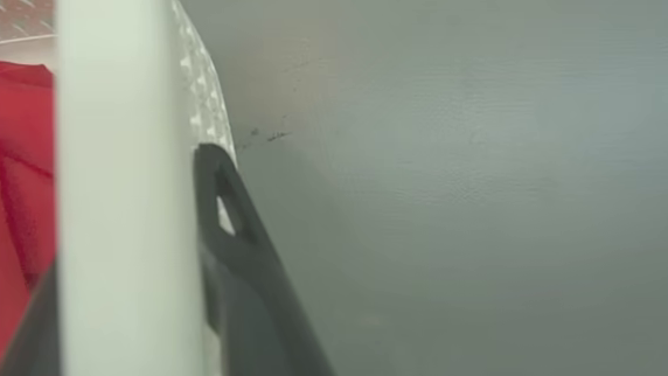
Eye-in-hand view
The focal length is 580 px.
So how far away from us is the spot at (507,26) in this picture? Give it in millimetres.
The spot at (507,26) sits about 310 millimetres away.
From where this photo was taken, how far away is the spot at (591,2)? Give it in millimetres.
Close to 315 millimetres.
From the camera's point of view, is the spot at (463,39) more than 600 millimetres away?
No
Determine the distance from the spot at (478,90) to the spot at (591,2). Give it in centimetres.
I get 7.0 centimetres.
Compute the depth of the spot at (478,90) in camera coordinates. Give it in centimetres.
The spot at (478,90) sits about 30.8 centimetres away.
